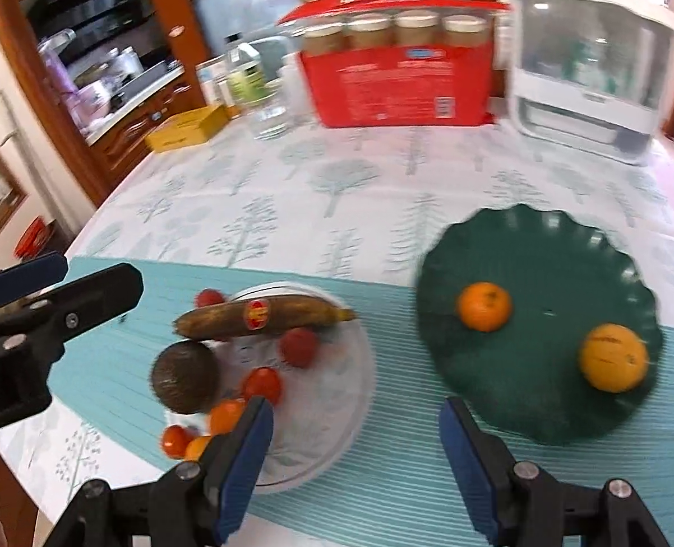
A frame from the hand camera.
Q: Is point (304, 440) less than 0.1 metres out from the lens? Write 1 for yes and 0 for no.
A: 0
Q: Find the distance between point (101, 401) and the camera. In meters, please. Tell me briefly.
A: Point (101, 401) lies at roughly 0.301 metres from the camera.
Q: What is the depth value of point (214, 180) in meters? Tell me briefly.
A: The distance between the lens and point (214, 180) is 0.527 metres.
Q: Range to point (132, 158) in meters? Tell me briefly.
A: The camera sees point (132, 158) at a depth of 1.367 metres.
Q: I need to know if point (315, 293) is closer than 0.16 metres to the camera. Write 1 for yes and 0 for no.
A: 0
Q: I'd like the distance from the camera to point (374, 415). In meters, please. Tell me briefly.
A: The distance between the lens and point (374, 415) is 0.245 metres.
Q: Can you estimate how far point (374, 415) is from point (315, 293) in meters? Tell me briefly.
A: The direct distance between point (315, 293) and point (374, 415) works out to 0.134 metres.
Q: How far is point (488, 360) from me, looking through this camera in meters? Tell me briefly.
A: The z-distance from the camera to point (488, 360) is 0.246 metres.
